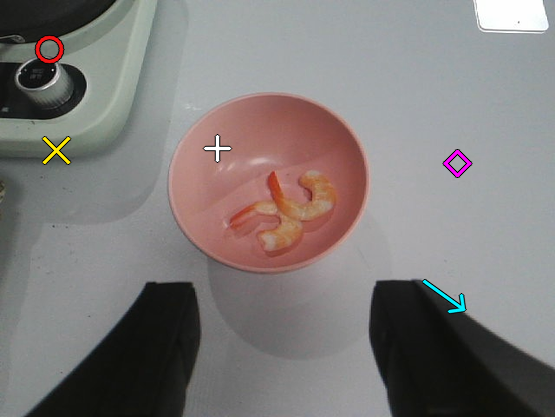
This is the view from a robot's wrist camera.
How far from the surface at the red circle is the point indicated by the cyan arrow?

36.6 cm

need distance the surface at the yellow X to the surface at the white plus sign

11.8 cm

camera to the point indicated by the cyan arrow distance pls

30.3 cm

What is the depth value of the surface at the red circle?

33.6 cm

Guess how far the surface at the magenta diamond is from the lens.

35.2 cm

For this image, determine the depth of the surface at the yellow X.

31.7 cm

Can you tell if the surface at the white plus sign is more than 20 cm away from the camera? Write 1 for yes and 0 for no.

1

